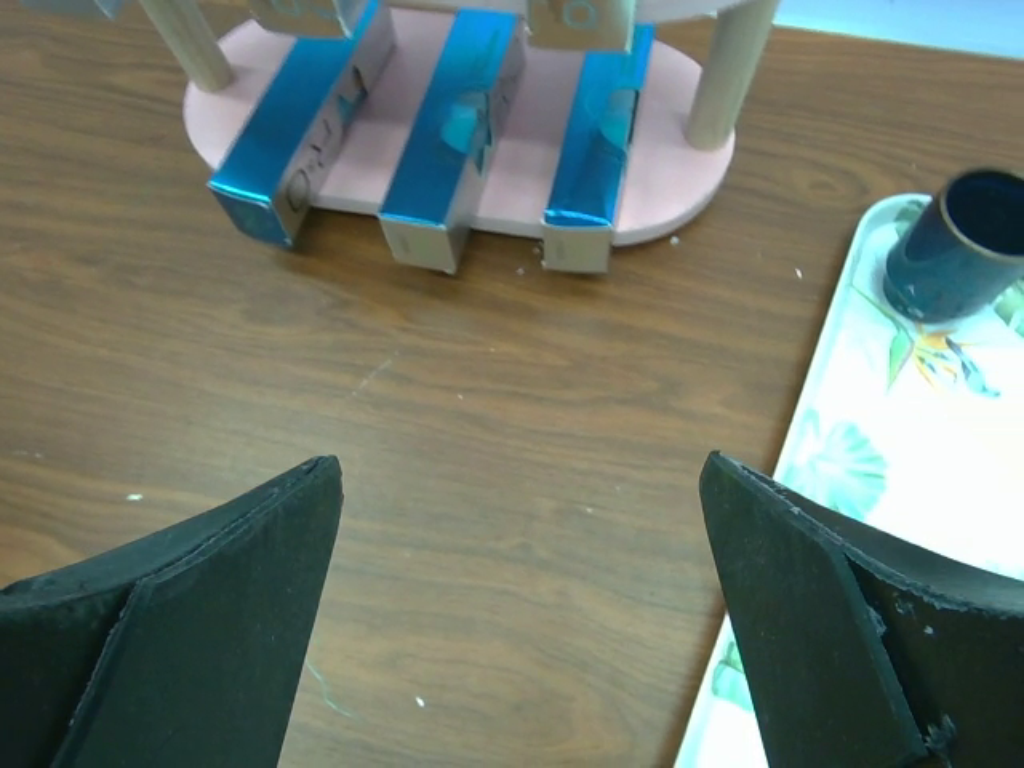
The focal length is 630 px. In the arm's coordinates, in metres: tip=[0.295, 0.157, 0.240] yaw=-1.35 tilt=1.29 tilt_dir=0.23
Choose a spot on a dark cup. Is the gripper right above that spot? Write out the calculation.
Dark cup: at (957, 256)
Going straight down, the gripper lands at: (540, 585)
Gap right in the image: about 0.231 m
Gap up in the image: about 0.160 m
Image right, in the arm's axes = (cos(yaw), sin(yaw)) = (cos(-1.35), sin(-1.35)) = (0.219, -0.976)
Image up, in the arm's axes = (-sin(yaw), cos(yaw)) = (0.976, 0.219)
Move = gap right * image right + gap up * image up = 0.231 * (0.219, -0.976) + 0.160 * (0.976, 0.219) = (0.207, -0.190) m
Target = tip + move = (0.295, 0.157) + (0.207, -0.190) = (0.502, -0.033) m
Length of the move = sqrt(0.207^2 + (-0.190)^2) = 0.281 m
Lined up (within 0.02 m)? 0.281 >= 0.02, so no
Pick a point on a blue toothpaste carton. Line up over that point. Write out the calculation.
Blue toothpaste carton: at (436, 191)
Going straight down, the gripper lands at: (540, 585)
Gap right in the image: about -0.055 m
Gap up in the image: about 0.208 m
Image right, in the arm's axes = (cos(yaw), sin(yaw)) = (cos(-1.35), sin(-1.35)) = (0.219, -0.976)
Image up, in the arm's axes = (-sin(yaw), cos(yaw)) = (0.976, 0.219)
Move = gap right * image right + gap up * image up = -0.055 * (0.219, -0.976) + 0.208 * (0.976, 0.219) = (0.191, 0.099) m
Target = tip + move = (0.295, 0.157) + (0.191, 0.099) = (0.486, 0.256) m
Length of the move = sqrt(0.191^2 + 0.099^2) = 0.215 m
Already lined up (within 0.02 m)? 0.215 >= 0.02, so no
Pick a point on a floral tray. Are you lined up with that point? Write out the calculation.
Floral tray: at (908, 420)
Going straight down, the gripper lands at: (540, 585)
Gap right in the image: about 0.224 m
Gap up in the image: about 0.092 m
Image right, in the arm's axes = (cos(yaw), sin(yaw)) = (cos(-1.35), sin(-1.35)) = (0.219, -0.976)
Image up, in the arm's axes = (-sin(yaw), cos(yaw)) = (0.976, 0.219)
Move = gap right * image right + gap up * image up = 0.224 * (0.219, -0.976) + 0.092 * (0.976, 0.219) = (0.139, -0.198) m
Target = tip + move = (0.295, 0.157) + (0.139, -0.198) = (0.434, -0.041) m
Length of the move = sqrt(0.139^2 + (-0.198)^2) = 0.242 m
Lined up (within 0.02 m)? 0.242 >= 0.02, so no
